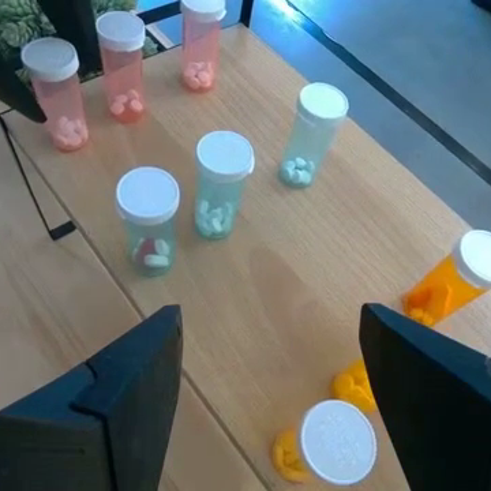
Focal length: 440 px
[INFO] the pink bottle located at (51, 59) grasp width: 0.024 m
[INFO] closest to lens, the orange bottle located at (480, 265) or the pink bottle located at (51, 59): the orange bottle
